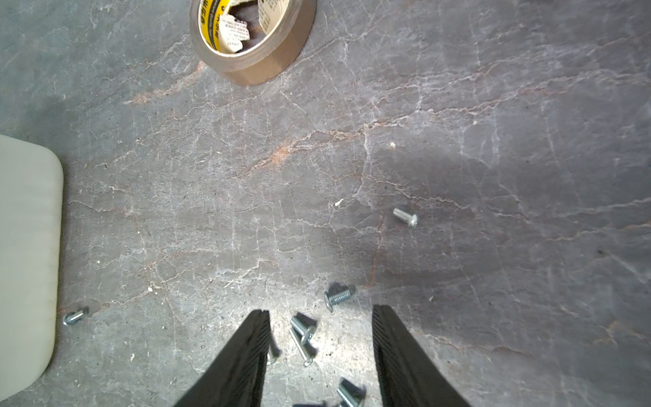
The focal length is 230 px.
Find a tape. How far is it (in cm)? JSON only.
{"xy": [268, 66], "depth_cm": 16.5}
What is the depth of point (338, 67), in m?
0.159
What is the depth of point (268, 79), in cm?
17.6
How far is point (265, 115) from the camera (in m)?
0.175
